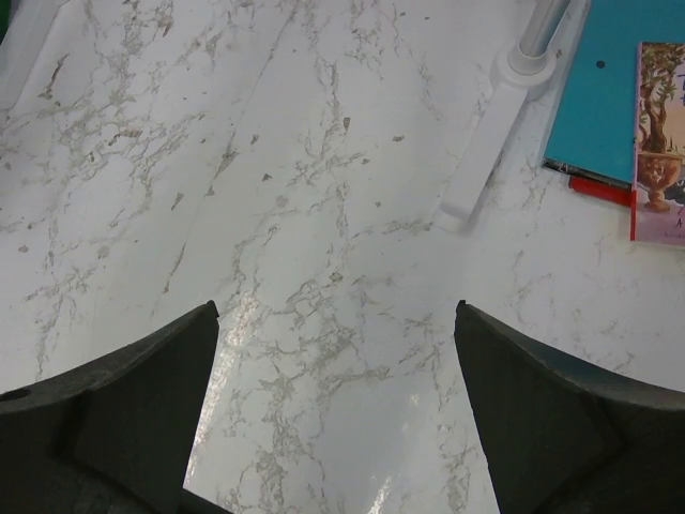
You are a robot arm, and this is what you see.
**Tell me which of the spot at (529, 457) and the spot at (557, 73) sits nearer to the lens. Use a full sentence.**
Looking at the spot at (529, 457) and the spot at (557, 73), what sits nearer the lens is the spot at (529, 457).

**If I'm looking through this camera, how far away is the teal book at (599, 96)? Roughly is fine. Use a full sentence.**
From the lens, the teal book at (599, 96) is about 15 in away.

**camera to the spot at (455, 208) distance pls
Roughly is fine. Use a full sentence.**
The spot at (455, 208) has a depth from the camera of 15 in.

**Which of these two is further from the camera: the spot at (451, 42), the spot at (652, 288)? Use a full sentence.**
Given the spot at (451, 42) and the spot at (652, 288), the farther one from the lens is the spot at (451, 42).

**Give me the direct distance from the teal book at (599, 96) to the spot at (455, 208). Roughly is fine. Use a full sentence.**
The estimated distance from the spot at (455, 208) to the teal book at (599, 96) is 7 in.

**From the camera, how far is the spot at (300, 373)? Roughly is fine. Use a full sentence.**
The spot at (300, 373) lies at roughly 15 in from the camera.

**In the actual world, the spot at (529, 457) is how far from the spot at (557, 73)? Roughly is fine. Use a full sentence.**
A string stretched from the spot at (529, 457) to the spot at (557, 73) would measure 17 in.

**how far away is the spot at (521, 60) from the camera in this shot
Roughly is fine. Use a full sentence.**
The estimated depth of the spot at (521, 60) from the camera is 15 in.

